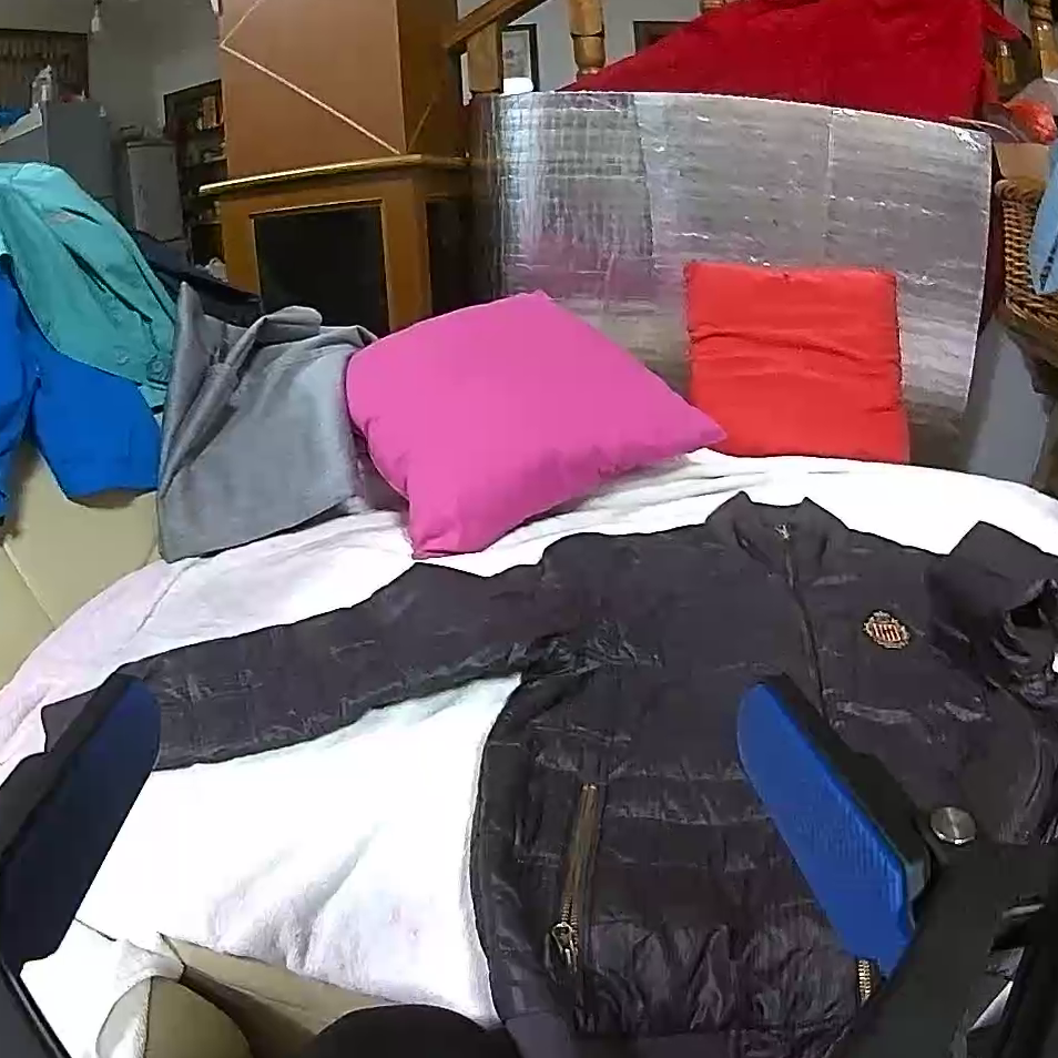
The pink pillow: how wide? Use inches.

13.6 inches

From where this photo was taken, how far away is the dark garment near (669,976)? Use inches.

10.8 inches

